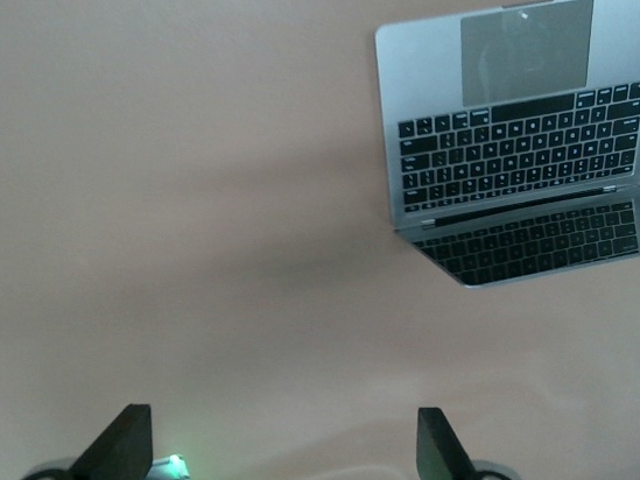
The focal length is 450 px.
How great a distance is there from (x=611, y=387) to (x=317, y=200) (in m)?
0.532

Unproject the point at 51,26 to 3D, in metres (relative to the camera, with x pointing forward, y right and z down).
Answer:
(0.395, -0.237, -0.189)

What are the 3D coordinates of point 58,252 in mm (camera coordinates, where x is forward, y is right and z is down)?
(472, -277, 13)

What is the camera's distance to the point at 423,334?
22.75 inches

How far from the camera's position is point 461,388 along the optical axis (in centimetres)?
62.1

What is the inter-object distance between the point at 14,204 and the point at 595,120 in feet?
2.029

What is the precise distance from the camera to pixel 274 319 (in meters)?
0.540

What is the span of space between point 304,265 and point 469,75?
0.868 feet

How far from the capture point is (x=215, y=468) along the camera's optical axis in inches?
24.27

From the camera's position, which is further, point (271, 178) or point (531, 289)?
point (531, 289)

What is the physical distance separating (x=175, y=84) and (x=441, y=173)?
28.7 centimetres

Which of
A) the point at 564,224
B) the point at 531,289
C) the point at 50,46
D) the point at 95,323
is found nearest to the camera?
the point at 50,46

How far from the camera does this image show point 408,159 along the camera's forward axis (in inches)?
19.00

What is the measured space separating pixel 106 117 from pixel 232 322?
259 mm

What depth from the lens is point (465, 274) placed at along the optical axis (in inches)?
13.98

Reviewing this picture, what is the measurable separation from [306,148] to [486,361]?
1.248ft

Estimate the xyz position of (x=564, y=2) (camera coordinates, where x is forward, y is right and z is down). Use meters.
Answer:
(0.445, 0.240, -0.233)

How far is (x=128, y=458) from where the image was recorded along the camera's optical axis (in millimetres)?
130

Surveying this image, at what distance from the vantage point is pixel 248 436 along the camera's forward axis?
0.602 meters

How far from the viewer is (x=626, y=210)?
46.6cm

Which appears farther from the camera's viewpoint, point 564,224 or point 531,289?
point 531,289

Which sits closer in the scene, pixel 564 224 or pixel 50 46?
pixel 50 46

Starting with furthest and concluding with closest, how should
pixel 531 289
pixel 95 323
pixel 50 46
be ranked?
pixel 531 289, pixel 95 323, pixel 50 46
